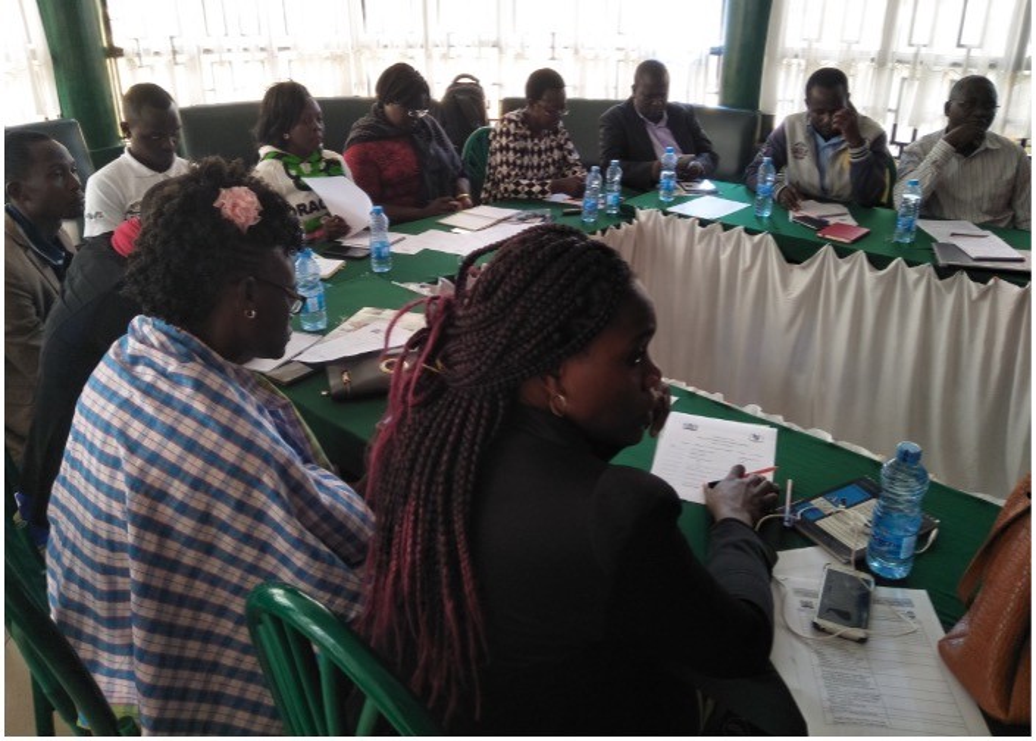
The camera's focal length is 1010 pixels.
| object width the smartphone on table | 0.07m. |
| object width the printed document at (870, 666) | 0.20m. |
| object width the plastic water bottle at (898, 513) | 0.06m. |
